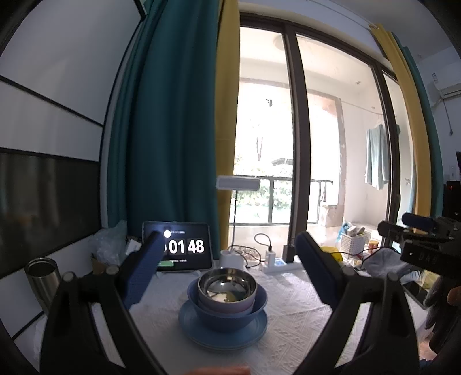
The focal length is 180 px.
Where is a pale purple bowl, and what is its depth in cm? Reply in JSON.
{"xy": [224, 306], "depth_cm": 26.4}
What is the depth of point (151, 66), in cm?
54.1
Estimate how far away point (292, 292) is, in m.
0.449
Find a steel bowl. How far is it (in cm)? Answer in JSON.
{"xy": [227, 283], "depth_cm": 32.8}
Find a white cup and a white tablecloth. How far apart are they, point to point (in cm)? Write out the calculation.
White cup: at (232, 258), depth ≈ 59.8 cm
White tablecloth: at (290, 326), depth ≈ 30.2 cm
Offset in the image plane ≈ 15.4 cm
Depth offset = 59.8 − 30.2 = 29.6 cm
Distance = √(offset in the image plane² + depth offset²) = √(15.4² + 29.6²) = 33.4 cm
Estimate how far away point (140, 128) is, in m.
0.575
